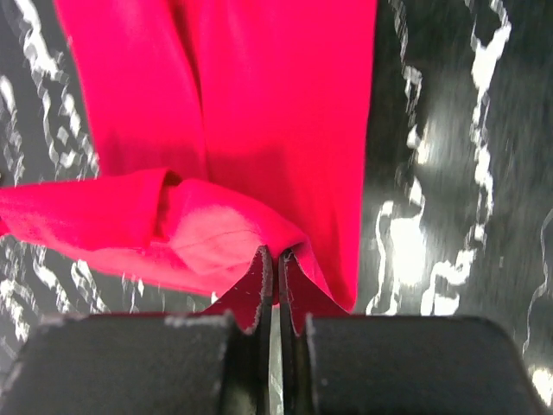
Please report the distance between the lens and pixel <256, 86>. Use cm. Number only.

20.8

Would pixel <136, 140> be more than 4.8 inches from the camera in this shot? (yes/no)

Yes

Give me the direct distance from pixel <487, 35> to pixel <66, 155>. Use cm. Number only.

32.3

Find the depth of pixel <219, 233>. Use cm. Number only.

17.0

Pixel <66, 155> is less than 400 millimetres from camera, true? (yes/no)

Yes

